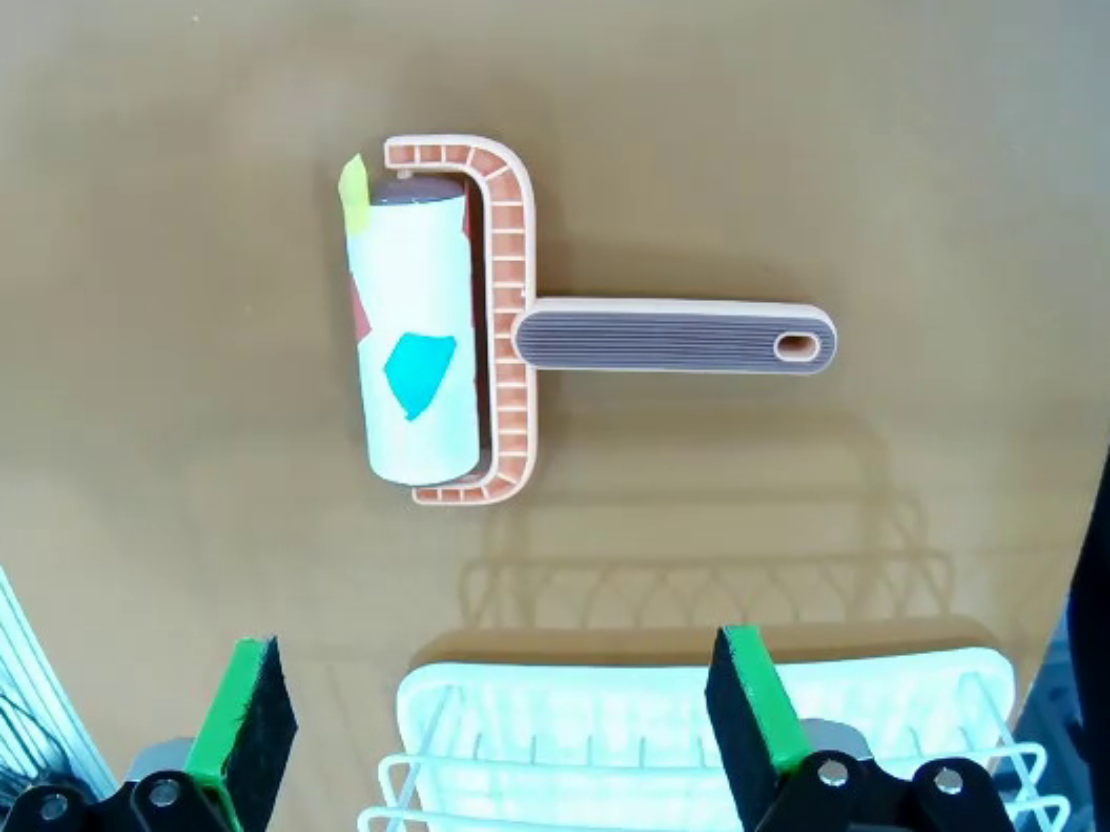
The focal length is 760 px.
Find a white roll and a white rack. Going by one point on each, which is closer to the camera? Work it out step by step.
White roll: pixel (410, 244), depth ≈ 23.7 cm
White rack: pixel (560, 744), depth ≈ 37.2 cm
Depths: 23.7 < 37.2
Answer: white roll
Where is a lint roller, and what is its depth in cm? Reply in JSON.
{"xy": [640, 335], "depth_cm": 25.1}
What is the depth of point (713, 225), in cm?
25.7
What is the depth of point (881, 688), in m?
0.321
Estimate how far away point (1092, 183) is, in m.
0.215
